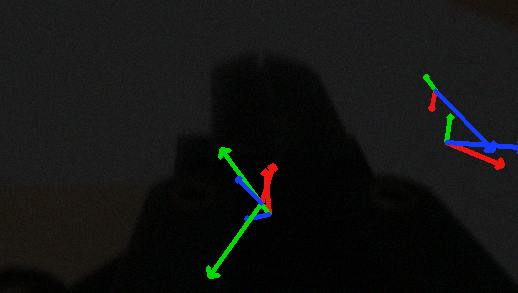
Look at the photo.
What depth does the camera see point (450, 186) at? 11.1 inches
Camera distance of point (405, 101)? 12.6 inches
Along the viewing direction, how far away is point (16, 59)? 13.0 inches
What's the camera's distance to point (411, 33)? 14.3 inches
